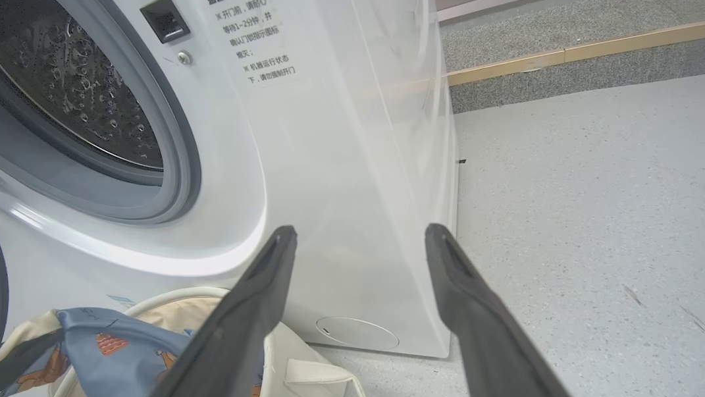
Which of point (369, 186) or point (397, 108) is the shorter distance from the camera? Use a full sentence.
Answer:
Comparing point (369, 186) with point (397, 108), the nearer to the camera is point (369, 186).
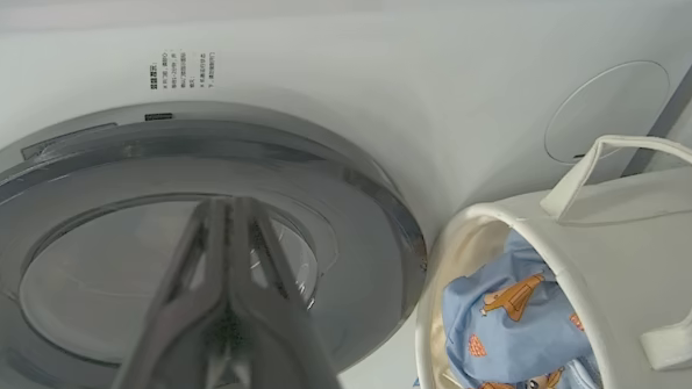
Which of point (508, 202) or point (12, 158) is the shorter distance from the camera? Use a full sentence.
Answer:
Comparing point (508, 202) with point (12, 158), the nearer to the camera is point (12, 158).
